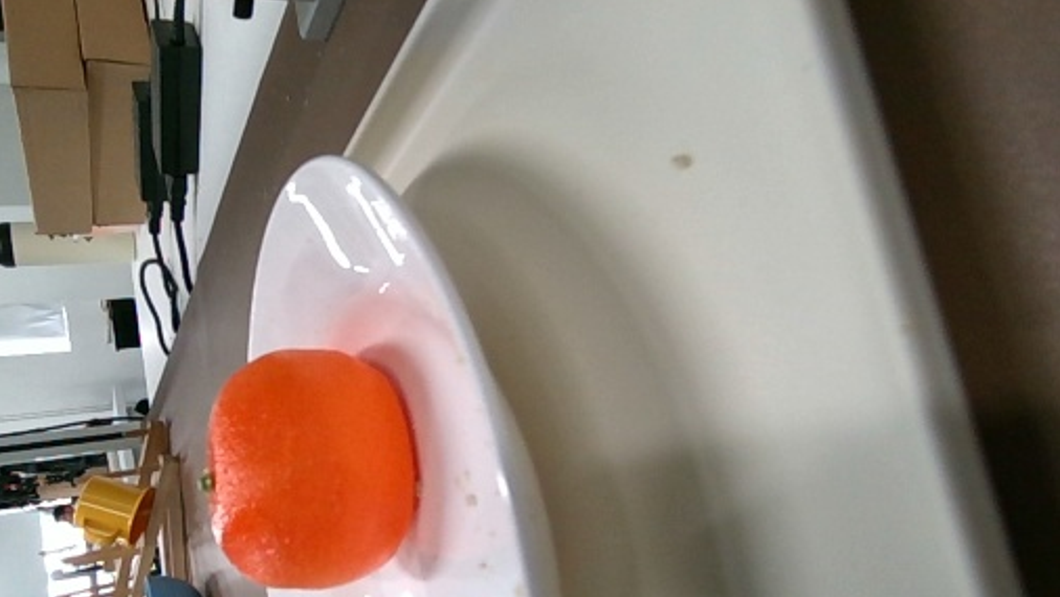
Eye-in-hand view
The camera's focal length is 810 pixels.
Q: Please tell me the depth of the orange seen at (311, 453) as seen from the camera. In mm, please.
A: 206 mm
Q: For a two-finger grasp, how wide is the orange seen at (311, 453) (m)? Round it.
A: 0.06 m
